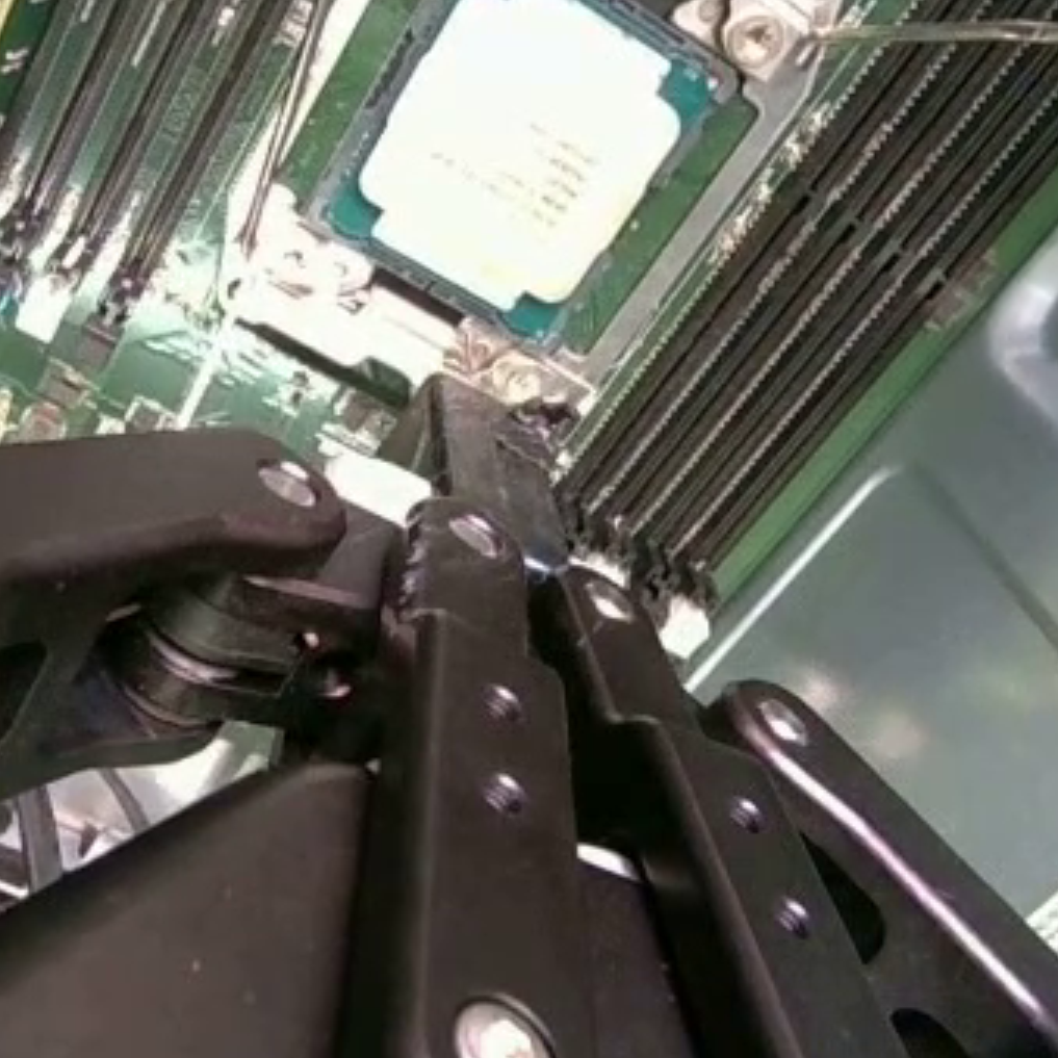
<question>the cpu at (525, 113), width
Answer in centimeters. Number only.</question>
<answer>4.4</answer>
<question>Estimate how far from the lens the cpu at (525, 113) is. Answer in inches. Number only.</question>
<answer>7.9</answer>
